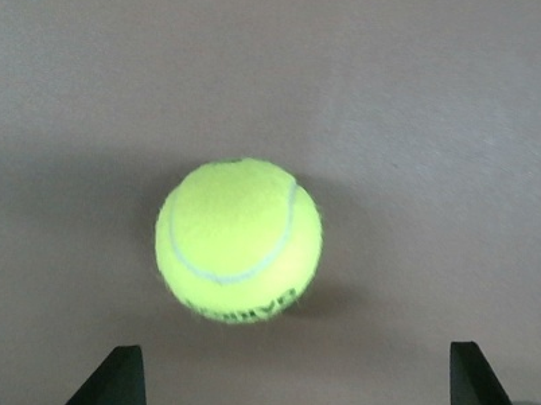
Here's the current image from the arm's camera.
Q: What would you say the width of the tennis ball @ (238, 240) is?
A: 64 mm
Q: how far away is the tennis ball @ (238, 240) from the camera in this shot
A: 187 mm
